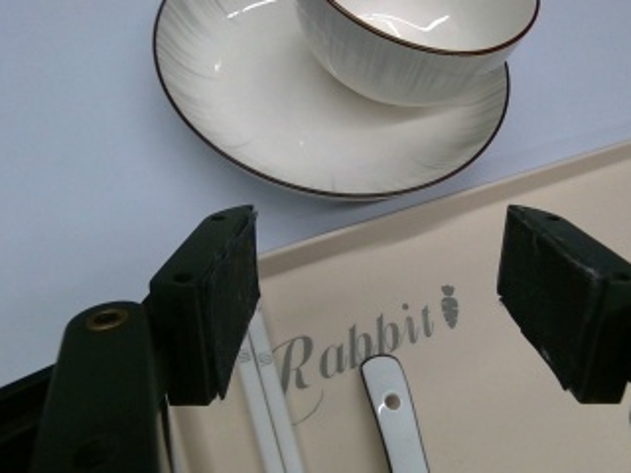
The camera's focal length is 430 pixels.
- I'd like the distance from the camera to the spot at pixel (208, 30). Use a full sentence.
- The camera is separated from the spot at pixel (208, 30) by 238 millimeters.
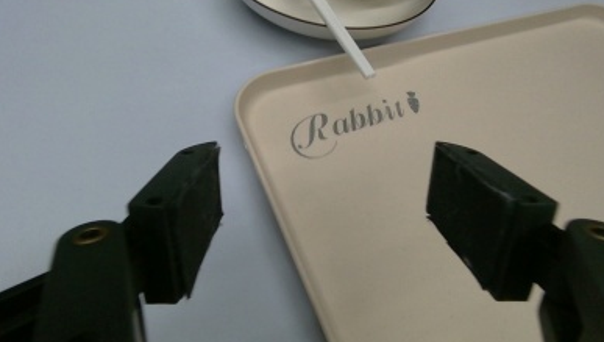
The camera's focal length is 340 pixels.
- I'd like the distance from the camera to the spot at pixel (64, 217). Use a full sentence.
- The camera is separated from the spot at pixel (64, 217) by 176 millimeters.
